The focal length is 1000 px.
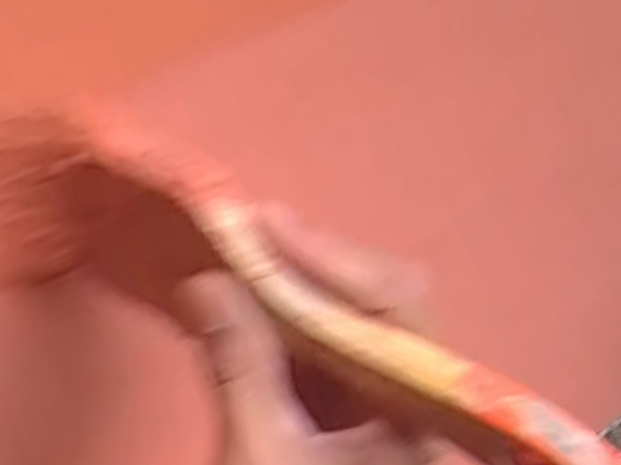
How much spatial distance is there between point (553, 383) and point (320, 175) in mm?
446

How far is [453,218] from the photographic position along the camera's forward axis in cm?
130.9

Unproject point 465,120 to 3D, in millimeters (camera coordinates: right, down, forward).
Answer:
(182, -132, 1177)

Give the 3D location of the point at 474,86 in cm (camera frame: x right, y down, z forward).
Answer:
(18.5, -16.4, 112.9)

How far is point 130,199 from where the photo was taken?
0.868 feet

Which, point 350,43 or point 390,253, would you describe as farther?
point 390,253

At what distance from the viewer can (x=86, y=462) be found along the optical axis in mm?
392

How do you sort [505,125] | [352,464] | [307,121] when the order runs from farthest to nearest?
[307,121] → [505,125] → [352,464]

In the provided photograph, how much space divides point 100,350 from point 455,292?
1.051 metres

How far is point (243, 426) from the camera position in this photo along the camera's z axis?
26.8 cm

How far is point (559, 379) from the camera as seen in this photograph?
54.81 inches

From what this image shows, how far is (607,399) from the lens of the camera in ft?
4.500

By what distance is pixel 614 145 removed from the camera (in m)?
1.045

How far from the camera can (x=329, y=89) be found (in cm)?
129.3

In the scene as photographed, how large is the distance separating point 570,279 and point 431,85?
323 millimetres

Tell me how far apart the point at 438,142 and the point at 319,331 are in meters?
0.996

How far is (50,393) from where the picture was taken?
362 millimetres

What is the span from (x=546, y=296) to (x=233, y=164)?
0.481 meters

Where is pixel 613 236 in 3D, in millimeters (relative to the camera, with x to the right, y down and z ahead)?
(367, 5, 1200)

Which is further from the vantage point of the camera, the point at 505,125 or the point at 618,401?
the point at 618,401

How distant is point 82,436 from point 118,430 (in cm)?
1.5

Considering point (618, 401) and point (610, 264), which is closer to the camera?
point (610, 264)

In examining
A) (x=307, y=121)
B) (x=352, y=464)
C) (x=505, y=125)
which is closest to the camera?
(x=352, y=464)
